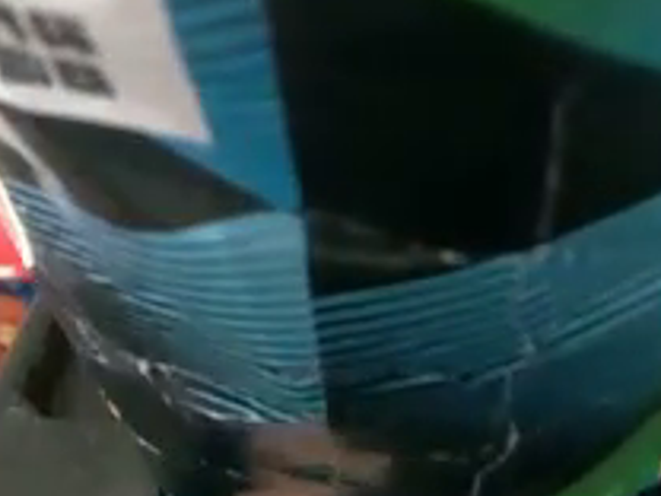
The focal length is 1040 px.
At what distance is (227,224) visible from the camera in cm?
4.6

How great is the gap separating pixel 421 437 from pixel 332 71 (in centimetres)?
2.9

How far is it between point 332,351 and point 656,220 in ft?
0.056

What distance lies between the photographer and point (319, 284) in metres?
0.049

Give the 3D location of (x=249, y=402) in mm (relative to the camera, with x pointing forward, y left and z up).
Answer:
(60, 4, -8)

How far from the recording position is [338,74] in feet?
0.126

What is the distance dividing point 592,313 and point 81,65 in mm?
28

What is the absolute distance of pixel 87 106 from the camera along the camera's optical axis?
0.137 feet

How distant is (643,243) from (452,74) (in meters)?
0.015

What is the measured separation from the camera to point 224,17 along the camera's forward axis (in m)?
0.036

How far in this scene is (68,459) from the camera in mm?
76

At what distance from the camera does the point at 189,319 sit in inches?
2.12

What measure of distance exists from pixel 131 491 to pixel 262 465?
13mm

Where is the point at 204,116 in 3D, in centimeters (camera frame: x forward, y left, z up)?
(4.1, 0.5, 0.5)

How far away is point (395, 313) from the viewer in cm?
5.1

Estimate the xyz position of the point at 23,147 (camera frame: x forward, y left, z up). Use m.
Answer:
(0.046, 0.013, 0.005)

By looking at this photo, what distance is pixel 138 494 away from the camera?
7.4 centimetres
